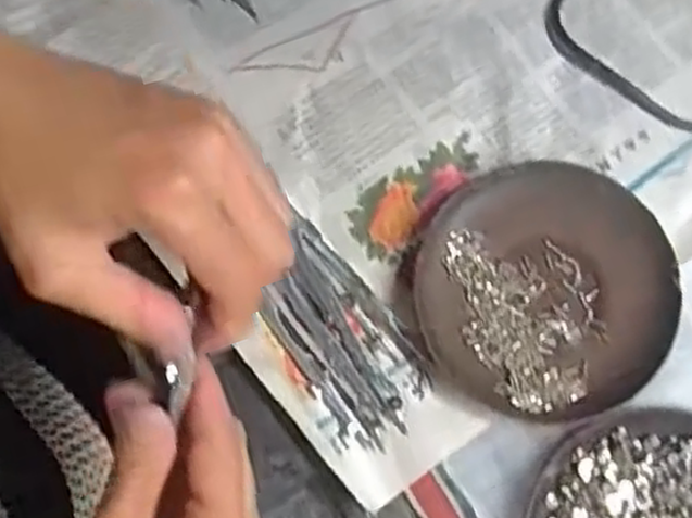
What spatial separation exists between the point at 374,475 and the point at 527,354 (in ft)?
0.285

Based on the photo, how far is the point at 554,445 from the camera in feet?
1.178

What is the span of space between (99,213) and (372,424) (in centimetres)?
16.3

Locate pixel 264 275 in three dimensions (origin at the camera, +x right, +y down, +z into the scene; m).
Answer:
(-0.028, 0.005, 0.296)

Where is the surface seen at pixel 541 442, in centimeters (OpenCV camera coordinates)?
(8.6, 8.0, 36.2)

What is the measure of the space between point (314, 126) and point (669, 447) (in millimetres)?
221

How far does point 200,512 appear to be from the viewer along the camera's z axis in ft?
0.979

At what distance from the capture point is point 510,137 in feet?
1.305

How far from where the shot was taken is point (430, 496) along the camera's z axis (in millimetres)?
373

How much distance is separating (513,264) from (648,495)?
116mm

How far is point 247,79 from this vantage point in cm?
41.0

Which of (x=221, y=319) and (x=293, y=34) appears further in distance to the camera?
(x=293, y=34)

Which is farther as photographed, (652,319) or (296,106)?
(296,106)

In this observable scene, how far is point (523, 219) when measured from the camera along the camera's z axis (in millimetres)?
385

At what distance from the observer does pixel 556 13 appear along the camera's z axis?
0.409 metres

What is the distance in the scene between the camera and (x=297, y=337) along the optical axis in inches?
15.31

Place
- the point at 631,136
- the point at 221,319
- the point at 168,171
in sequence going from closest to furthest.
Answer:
the point at 168,171
the point at 221,319
the point at 631,136

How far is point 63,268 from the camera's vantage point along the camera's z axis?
270 millimetres

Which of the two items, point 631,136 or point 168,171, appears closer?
point 168,171

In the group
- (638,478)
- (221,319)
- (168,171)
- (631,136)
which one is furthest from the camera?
(631,136)

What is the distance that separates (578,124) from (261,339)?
185mm

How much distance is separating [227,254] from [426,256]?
0.129 meters

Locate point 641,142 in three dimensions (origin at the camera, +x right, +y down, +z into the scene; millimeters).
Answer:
(146, -57, 397)
